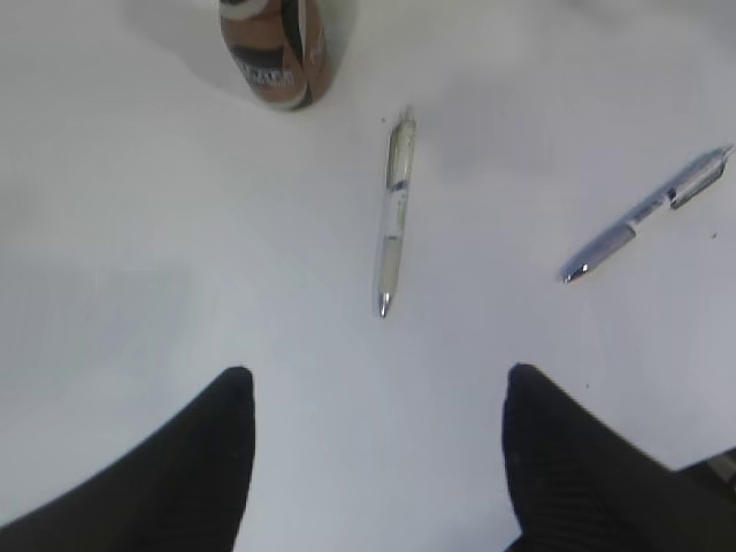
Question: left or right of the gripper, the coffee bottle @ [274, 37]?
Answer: Left.

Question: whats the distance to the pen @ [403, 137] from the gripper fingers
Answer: 28.4 centimetres.

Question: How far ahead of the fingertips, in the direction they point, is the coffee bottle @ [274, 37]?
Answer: 22.4 centimetres.

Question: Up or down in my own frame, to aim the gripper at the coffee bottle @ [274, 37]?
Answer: Up.

